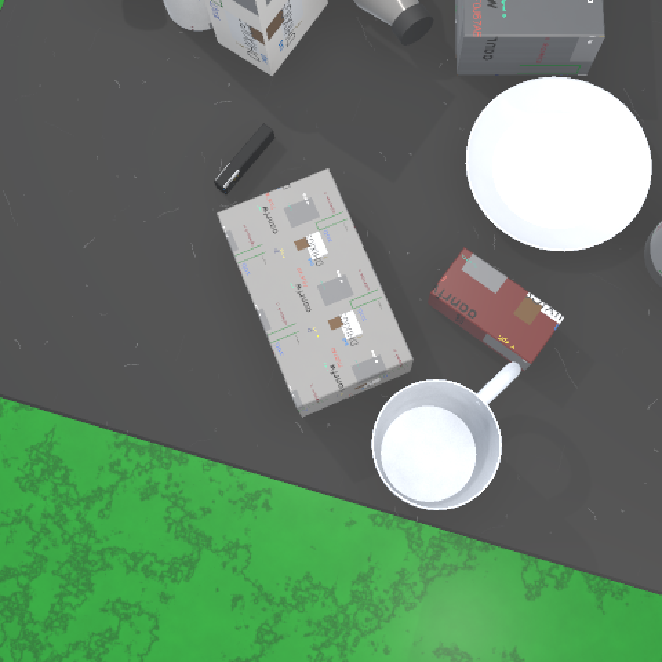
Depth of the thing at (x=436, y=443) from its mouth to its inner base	8.2 cm
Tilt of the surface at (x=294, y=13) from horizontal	90°
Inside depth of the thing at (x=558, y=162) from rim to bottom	1.2 cm
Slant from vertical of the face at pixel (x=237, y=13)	0°
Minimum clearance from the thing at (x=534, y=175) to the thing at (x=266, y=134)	14.7 cm
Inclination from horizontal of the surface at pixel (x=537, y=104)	29°
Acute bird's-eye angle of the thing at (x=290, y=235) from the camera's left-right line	67°
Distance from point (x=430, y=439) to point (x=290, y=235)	17.5 cm
